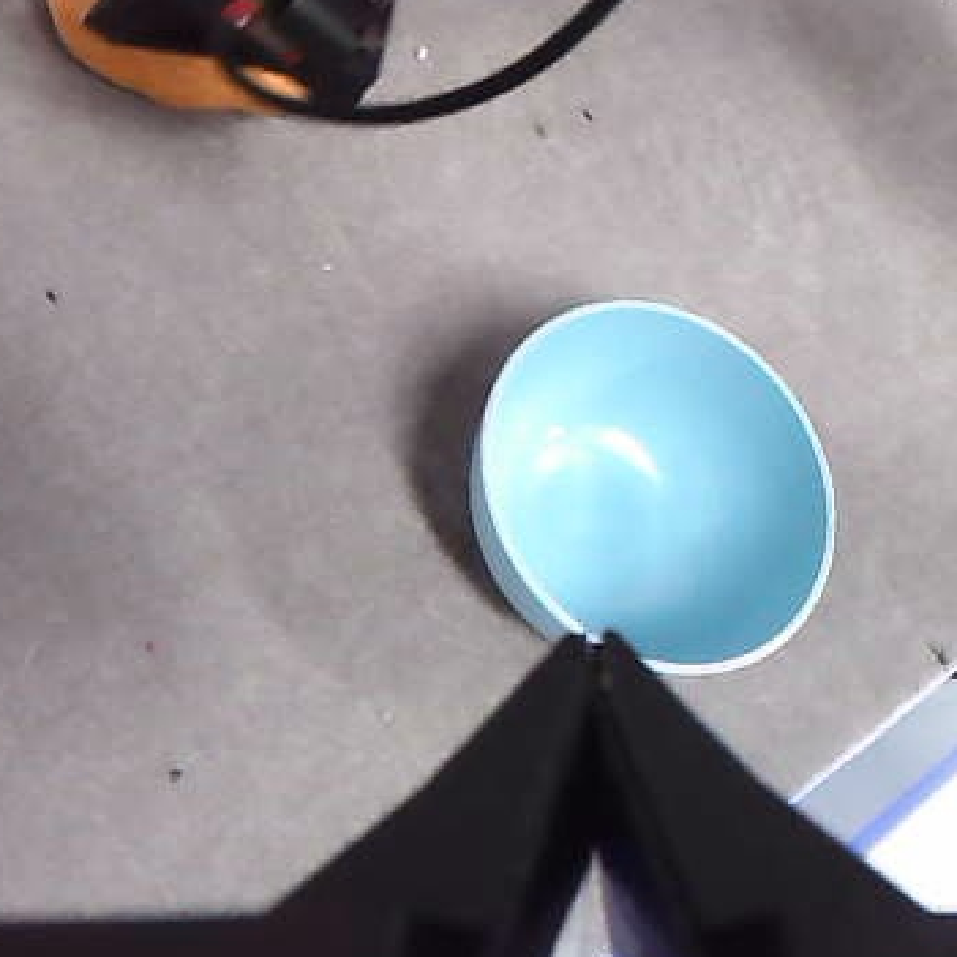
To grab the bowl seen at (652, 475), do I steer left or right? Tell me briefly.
Pretty sure it's right.

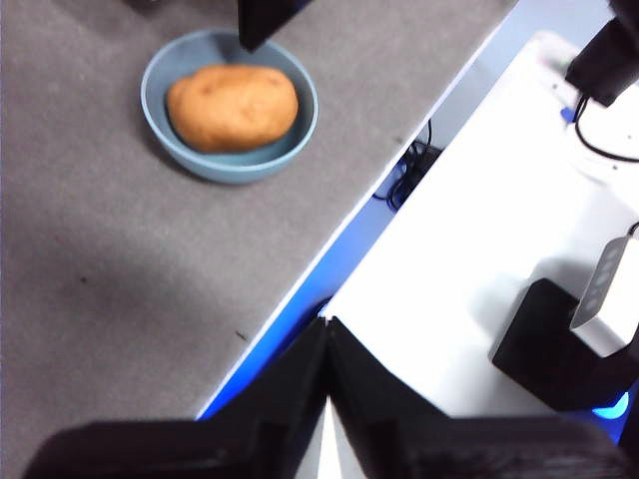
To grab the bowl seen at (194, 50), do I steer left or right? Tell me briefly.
Pretty sure it's left.

